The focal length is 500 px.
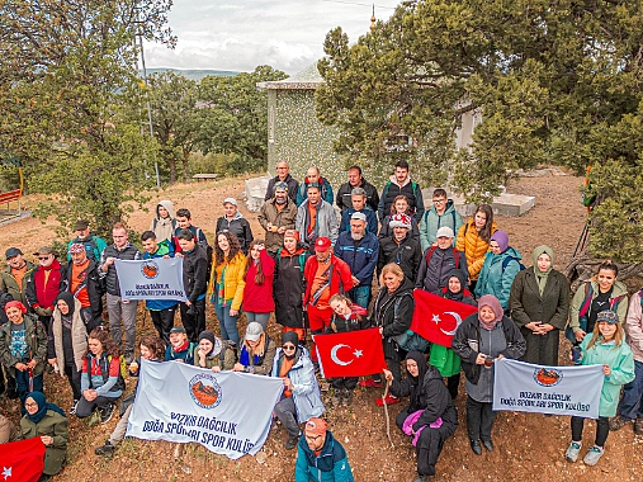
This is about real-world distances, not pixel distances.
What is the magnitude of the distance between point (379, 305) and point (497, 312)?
57.3 inches

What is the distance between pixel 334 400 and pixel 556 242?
798 centimetres

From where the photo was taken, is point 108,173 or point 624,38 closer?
point 624,38

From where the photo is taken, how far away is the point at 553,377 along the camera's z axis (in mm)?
6065

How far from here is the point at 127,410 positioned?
6.83m

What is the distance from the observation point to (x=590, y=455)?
21.2 feet

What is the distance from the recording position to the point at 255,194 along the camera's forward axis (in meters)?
16.2

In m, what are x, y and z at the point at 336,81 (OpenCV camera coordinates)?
(0.25, -2.70, 8.55)

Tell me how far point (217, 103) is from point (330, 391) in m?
27.9

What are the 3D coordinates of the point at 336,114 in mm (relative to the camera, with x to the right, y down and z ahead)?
(270, -2292, 9150)

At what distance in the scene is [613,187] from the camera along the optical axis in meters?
6.79

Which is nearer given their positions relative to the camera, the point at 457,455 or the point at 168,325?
the point at 457,455

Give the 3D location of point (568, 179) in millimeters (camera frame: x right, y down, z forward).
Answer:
(10258, -2561, 21458)

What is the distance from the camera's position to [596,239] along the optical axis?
6.88 meters

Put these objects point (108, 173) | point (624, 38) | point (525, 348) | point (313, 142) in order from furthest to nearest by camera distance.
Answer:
point (313, 142) > point (108, 173) > point (624, 38) > point (525, 348)

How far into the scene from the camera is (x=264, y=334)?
21.5 feet

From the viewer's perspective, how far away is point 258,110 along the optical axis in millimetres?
31616

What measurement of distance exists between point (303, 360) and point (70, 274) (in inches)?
145

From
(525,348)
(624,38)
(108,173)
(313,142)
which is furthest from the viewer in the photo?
(313,142)

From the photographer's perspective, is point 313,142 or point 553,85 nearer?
point 553,85

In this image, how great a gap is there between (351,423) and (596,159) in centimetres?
503

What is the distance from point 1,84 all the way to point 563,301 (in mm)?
11677

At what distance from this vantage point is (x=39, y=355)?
682cm
